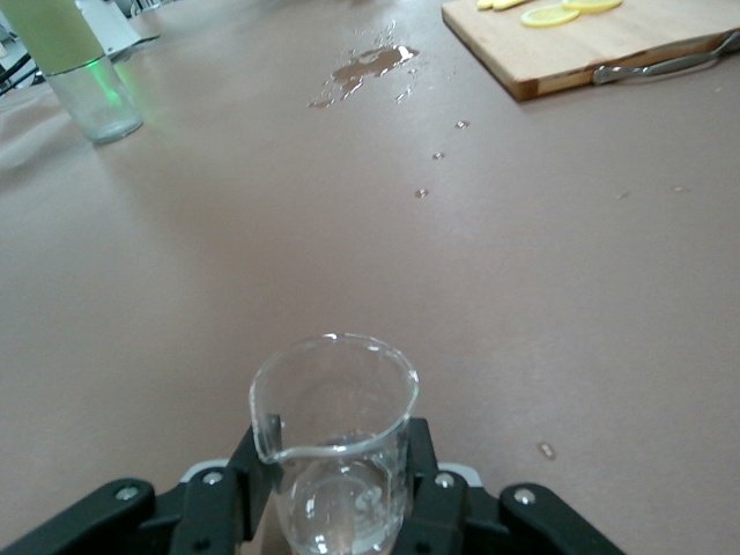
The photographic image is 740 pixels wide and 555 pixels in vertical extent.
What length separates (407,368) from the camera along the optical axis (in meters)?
0.198

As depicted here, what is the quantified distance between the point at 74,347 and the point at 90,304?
40 mm

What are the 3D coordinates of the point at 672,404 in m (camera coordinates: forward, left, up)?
(0.164, -0.111, -0.046)

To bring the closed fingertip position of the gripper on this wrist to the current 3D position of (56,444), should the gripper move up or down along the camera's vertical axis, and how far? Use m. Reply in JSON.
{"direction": "down", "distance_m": 0.020}

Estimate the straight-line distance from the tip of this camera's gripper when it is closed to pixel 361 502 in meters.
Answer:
0.026

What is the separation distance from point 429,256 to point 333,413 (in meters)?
0.112

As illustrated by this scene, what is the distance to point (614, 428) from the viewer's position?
162mm

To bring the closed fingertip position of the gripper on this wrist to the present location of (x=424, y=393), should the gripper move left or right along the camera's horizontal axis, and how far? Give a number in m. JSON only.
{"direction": "right", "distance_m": 0.033}

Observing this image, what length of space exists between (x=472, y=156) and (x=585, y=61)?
14.2 cm

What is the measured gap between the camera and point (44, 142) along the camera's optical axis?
60.1cm

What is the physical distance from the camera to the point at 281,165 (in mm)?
385

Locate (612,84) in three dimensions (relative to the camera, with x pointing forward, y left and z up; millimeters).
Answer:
(361, -195, 158)

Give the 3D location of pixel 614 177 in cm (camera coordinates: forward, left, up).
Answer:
(27.1, -14.8, 6.2)

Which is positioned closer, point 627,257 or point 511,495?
point 511,495

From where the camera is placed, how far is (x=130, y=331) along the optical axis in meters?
0.266

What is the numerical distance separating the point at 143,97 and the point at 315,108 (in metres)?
0.353

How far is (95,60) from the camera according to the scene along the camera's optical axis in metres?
0.506

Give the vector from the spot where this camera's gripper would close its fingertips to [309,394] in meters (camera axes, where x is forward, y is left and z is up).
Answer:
(0.018, 0.015, 0.013)

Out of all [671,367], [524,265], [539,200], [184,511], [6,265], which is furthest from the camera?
[6,265]

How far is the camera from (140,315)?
275 millimetres

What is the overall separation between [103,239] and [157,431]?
0.219 meters

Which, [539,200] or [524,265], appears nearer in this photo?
[524,265]

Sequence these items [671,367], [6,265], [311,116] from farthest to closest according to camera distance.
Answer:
1. [311,116]
2. [6,265]
3. [671,367]

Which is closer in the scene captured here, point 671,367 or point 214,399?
point 671,367

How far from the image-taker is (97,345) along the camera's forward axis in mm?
263

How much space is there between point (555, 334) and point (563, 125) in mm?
202

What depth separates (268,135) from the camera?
44.4 cm
